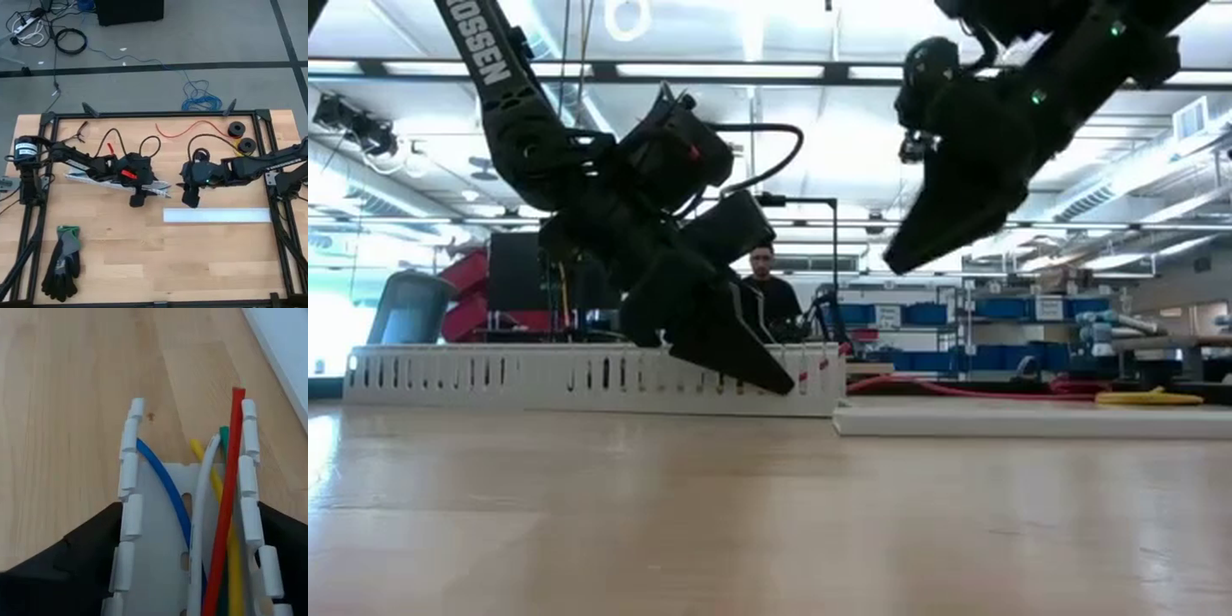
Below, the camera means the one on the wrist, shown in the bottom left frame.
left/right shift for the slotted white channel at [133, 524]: left: 2.0cm
